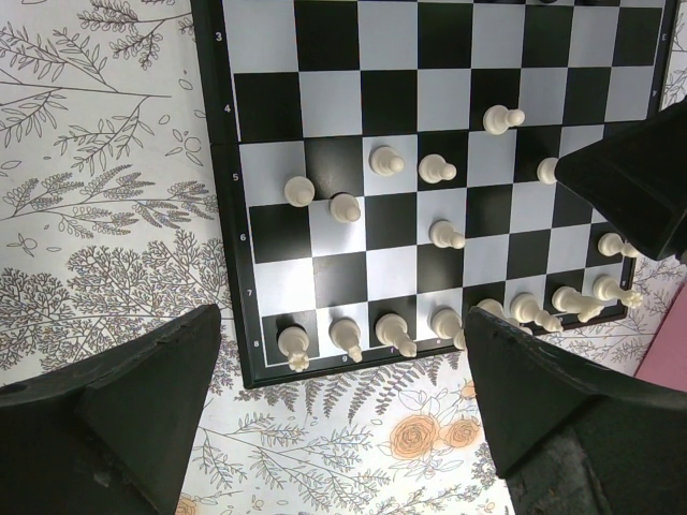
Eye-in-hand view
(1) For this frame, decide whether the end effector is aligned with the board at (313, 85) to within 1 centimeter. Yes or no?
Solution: No
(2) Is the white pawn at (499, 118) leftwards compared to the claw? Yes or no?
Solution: No
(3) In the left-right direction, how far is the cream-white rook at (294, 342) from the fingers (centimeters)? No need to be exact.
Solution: Estimate: 3 centimeters to the left.
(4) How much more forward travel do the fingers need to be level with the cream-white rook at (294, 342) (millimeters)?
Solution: 36 millimeters along the approach axis.
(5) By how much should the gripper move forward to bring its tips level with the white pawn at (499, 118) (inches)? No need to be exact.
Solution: Around 5 inches to go.
